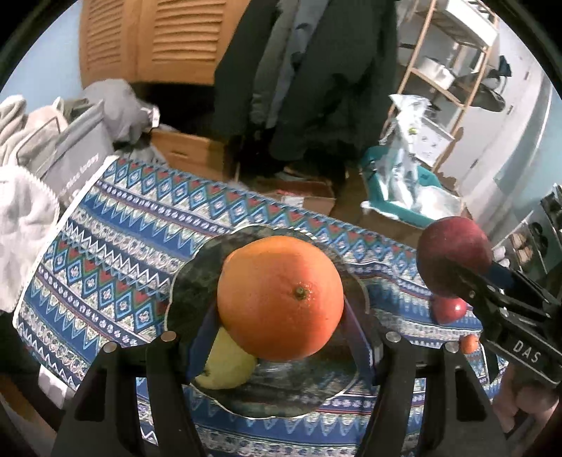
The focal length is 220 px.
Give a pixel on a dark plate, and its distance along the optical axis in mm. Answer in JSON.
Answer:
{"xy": [197, 281], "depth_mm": 240}

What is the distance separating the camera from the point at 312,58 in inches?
13.24

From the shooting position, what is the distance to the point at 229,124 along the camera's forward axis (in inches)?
19.93

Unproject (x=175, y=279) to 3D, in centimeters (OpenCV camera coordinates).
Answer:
(-11.9, 4.8, 22.4)

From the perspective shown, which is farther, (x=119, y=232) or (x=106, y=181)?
(x=106, y=181)

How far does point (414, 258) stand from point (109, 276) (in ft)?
1.736

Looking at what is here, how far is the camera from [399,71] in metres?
0.473

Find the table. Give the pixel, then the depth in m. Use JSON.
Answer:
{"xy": [116, 246], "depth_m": 0.262}

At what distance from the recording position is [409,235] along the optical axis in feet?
1.898

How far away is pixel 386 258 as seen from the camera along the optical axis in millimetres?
325

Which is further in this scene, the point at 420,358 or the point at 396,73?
the point at 396,73

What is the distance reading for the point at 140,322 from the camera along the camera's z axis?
0.223 meters

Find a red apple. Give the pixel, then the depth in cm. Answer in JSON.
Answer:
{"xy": [449, 309], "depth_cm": 28.0}

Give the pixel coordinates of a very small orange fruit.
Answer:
[470, 343]

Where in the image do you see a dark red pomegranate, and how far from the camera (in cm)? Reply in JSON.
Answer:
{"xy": [453, 253], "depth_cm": 11.4}

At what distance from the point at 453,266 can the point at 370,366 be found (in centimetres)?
9.7

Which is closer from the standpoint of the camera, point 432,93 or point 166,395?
point 166,395

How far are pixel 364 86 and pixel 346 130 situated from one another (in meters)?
0.145

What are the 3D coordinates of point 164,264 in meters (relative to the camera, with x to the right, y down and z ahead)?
(-0.165, 0.040, 0.277)

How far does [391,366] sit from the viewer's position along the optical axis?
0.056m

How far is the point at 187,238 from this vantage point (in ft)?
1.001

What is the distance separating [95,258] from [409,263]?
0.542 metres

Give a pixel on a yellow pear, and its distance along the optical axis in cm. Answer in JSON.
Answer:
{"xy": [224, 368], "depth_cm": 17.0}
